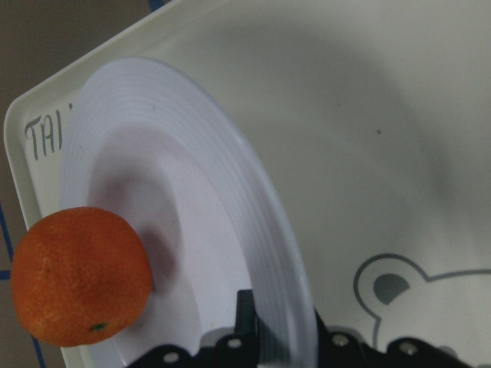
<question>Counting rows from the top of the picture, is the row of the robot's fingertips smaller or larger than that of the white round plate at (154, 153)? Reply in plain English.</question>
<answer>The row number is larger for the robot's fingertips.</answer>
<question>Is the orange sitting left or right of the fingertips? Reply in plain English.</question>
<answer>Going by the photo, left.</answer>
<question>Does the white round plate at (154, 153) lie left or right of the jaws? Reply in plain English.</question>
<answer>Left, as far as I can tell.</answer>
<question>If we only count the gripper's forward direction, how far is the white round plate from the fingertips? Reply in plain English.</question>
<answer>The white round plate is 1.6 cm ahead.</answer>
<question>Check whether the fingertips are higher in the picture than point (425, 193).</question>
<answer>No.</answer>
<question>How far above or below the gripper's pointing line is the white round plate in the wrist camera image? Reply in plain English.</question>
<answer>Nudge it 7.1 cm up.</answer>
